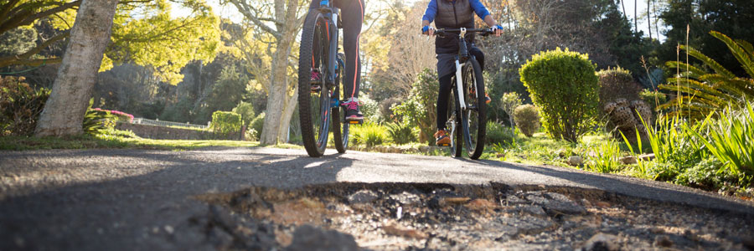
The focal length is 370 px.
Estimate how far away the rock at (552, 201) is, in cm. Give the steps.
Opposite edges: (528, 200), (583, 206)
Physical size: about 25.6 cm
Size in pixels = sqrt((583 - 528)^2 + (206 - 200)^2) = 55 px
Depth = focal length * physical size / size in pixels = 370 * 25.6 / 55 = 172.2 cm
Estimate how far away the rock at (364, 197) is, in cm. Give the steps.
Opposite edges: (347, 196), (378, 196)
Physical size: about 12.7 cm
Size in pixels = 378 - 347 = 31 px
Depth = focal length * physical size / size in pixels = 370 * 12.7 / 31 = 151.6 cm
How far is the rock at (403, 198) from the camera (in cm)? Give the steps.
Opposite edges: (390, 197), (420, 197)
Physical size: about 13.2 cm
Size in pixels = 420 - 390 = 30 px
Depth = focal length * physical size / size in pixels = 370 * 13.2 / 30 = 162.8 cm
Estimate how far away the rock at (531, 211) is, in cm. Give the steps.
Opposite edges: (517, 208), (545, 211)
Physical size: about 12.6 cm
Size in pixels = sqrt((545 - 517)^2 + (211 - 208)^2) = 28 px
Depth = focal length * physical size / size in pixels = 370 * 12.6 / 28 = 166.5 cm
